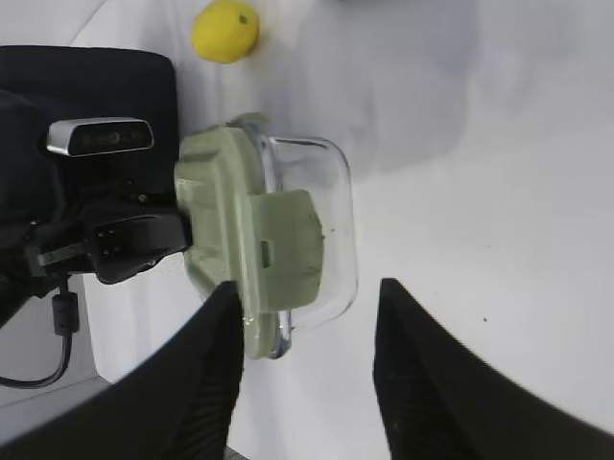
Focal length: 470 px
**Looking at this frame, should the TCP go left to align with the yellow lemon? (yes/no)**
Yes

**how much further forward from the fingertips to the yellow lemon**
Only counting the approach direction, the yellow lemon is forward of the fingertip plane by 32.8 cm.

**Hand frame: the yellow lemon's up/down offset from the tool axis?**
To bring the jaws onto the yellow lemon vertically in the wrist view, the gripper should travel 4.8 cm up.

